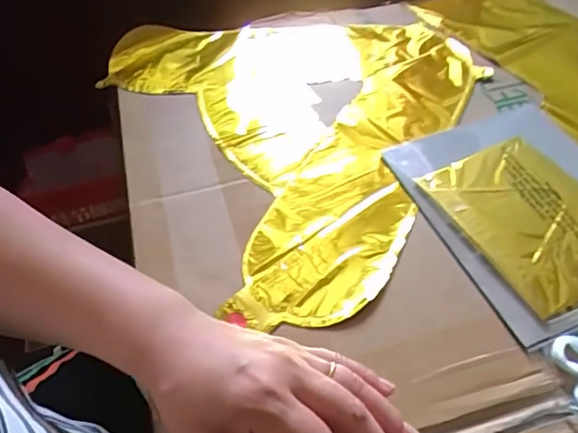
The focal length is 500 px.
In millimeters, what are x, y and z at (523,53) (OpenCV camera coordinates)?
(269, -187, 578)

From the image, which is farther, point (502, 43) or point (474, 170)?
point (502, 43)

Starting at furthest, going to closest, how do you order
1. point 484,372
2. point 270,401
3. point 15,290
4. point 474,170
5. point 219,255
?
point 474,170, point 219,255, point 484,372, point 15,290, point 270,401

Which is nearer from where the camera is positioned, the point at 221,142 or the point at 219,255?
the point at 219,255

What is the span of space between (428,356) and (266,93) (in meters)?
0.295

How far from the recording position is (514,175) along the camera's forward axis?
42.4 cm

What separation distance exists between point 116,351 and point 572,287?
0.310 metres

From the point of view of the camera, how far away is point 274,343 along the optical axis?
274 millimetres

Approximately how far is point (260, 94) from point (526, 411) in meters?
0.354

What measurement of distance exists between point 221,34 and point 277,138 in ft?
0.731

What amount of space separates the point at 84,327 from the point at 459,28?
56.5cm

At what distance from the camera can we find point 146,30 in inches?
22.70

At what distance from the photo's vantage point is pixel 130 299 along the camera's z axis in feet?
0.942

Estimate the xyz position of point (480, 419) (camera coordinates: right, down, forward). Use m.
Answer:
(0.116, 0.124, 0.306)

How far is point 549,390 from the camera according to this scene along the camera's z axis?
318 millimetres

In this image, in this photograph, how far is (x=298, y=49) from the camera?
554mm

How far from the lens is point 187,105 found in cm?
49.6

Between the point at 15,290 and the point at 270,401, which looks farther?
the point at 15,290

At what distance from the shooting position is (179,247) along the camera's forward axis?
15.26 inches

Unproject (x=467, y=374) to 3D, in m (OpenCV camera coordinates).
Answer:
(0.115, 0.101, 0.323)

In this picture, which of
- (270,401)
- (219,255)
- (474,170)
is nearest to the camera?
(270,401)

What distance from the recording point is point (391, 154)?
447mm

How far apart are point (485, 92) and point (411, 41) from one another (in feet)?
0.370
